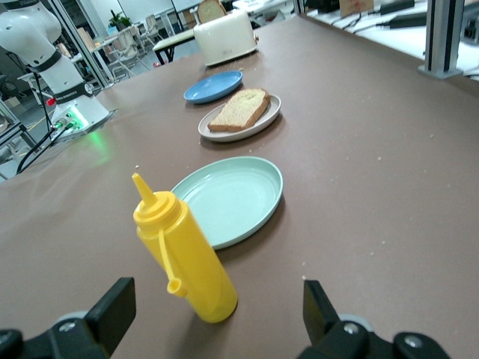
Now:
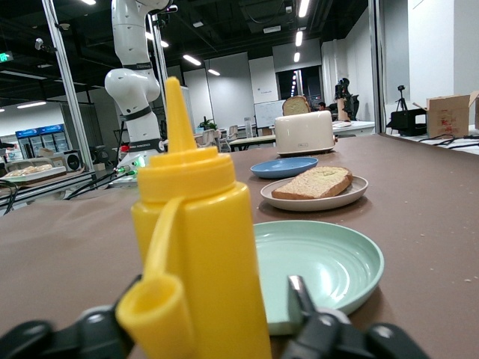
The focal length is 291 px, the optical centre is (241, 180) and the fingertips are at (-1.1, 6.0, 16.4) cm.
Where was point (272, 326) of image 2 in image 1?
[218, 245]
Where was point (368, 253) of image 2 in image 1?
[276, 177]
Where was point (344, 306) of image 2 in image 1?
[262, 220]
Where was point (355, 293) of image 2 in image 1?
[268, 208]
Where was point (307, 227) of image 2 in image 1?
[237, 163]
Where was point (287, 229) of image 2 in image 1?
[222, 168]
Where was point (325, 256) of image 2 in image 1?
[251, 181]
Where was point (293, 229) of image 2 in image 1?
[226, 166]
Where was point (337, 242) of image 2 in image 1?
[258, 170]
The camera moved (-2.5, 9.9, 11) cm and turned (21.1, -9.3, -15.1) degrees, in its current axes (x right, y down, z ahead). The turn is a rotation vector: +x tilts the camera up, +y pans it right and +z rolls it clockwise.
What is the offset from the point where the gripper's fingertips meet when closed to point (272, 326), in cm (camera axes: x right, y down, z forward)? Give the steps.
In image 1: (218, 245)
Lens distortion: small
Corrected for the turn = (218, 245) rotated by (-21.1, 9.3, 15.1) degrees = (231, 368)
Parallax in y = 368 - 326 = 42 px
Pixels from centre = 368 - 180 = 188 px
Depth = (focal length * move down - pixels from centre * move ahead) / parallax = (291 * 9.9 - 188 * 11) / 42 = (2880.9 - 2068) / 42 = 812.9 / 42 = 19.4 cm
Right of the camera = (x - centre x) * depth / focal length = (272 - 241) * 19.4 / 291 = 2.1 cm
Down from the camera = (y - centre y) * depth / focal length = (326 - 180) * 19.4 / 291 = 9.7 cm
From the fingertips = (right, down, depth) - fingertips = (2.1, 9.7, 19.4) - (-1.1, 6.0, 16.4) = (3.2, 3.7, 3.0) cm
Between the fingers? no
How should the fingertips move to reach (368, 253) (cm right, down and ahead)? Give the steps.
In image 1: (276, 177)
Lens distortion: small
Corrected for the turn = (276, 177) rotated by (-21.1, 9.3, 15.1) degrees = (314, 307)
Parallax in x = 314 - 368 = -54 px
Pixels from centre = 314 - 241 = 73 px
Depth = (focal length * move right - pixels from centre * move ahead) / parallax = (291 * (-2.5) - 73 * 11) / (-54) = (-727.5 - 803) / (-54) = -1530.5 / (-54) = 28.3 cm
Right of the camera ~ 12.5 cm
Down from the camera ~ 7.2 cm
From the fingertips = (right, down, depth) - fingertips = (12.5, 7.2, 28.3) - (-1.1, 6.0, 16.4) = (13.6, 1.2, 11.9) cm
Between the fingers? no
